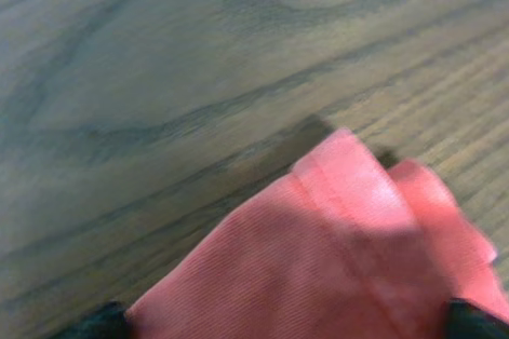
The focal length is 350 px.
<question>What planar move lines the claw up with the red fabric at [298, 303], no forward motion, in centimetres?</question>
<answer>right 0.4; up 0.4</answer>
